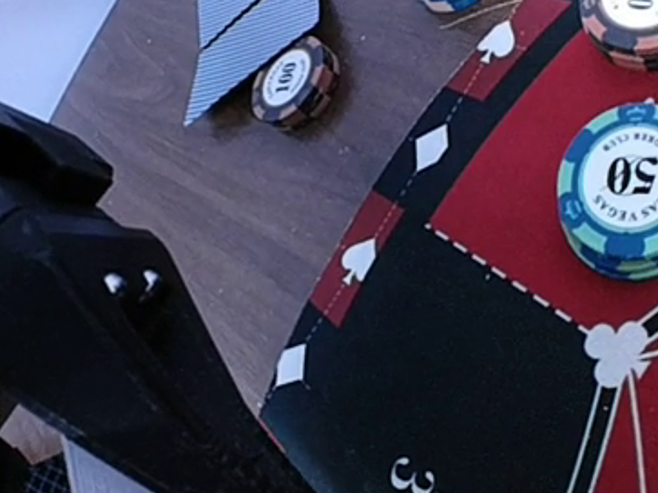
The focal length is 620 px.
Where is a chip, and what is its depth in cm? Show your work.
Position in the image: (294, 91)
Opposite edges: (260, 119), (334, 54)
Size in pixels = √((334 - 260)² + (119 - 54)²) = 98 px
Actual size ≈ 3.9 cm
Distance = focal length · actual size / size in pixels = 620 · 3.9 / 98 = 24.7 cm
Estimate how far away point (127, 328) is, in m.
0.087
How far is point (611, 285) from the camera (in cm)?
13.4
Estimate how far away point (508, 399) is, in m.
0.142
